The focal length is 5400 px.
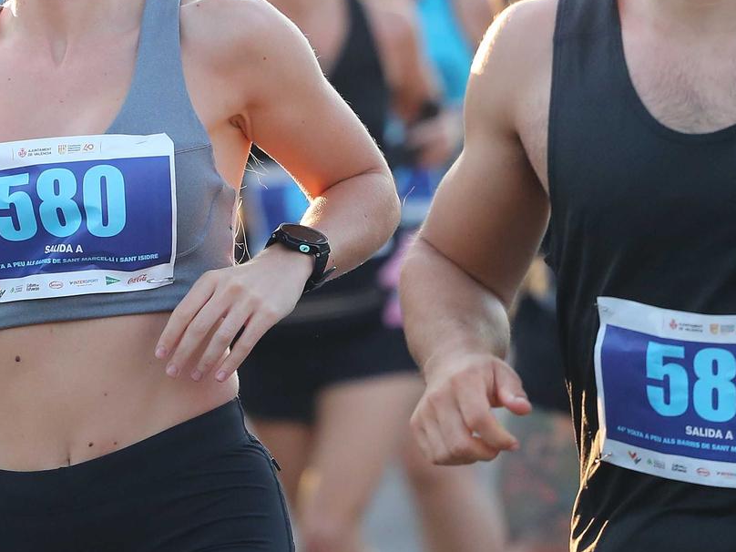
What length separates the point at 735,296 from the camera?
7.24m

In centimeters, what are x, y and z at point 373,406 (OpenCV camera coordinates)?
(1, 33, 1380)

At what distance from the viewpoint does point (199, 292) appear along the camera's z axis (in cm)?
767

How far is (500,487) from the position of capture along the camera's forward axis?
1232 cm

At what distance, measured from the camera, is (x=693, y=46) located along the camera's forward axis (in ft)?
24.4

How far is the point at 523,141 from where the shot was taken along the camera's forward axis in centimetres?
768

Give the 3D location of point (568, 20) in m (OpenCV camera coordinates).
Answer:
(0.29, -0.36, 7.67)

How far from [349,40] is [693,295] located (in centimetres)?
718

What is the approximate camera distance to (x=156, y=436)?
26.0ft

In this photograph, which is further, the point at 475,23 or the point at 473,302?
the point at 475,23

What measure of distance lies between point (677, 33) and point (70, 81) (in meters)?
1.13

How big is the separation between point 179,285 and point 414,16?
23.7 ft

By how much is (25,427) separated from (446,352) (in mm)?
792

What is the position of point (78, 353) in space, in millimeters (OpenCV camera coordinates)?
(-424, 114, 7928)

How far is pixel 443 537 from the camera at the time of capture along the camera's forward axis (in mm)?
14811

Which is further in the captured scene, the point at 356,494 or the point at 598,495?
the point at 356,494

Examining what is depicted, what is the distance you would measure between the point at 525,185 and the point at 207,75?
632mm

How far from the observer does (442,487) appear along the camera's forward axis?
1482 centimetres

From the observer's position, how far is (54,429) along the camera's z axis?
7.93 metres

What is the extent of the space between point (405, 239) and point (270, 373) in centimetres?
174

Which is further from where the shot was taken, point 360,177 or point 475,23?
point 475,23
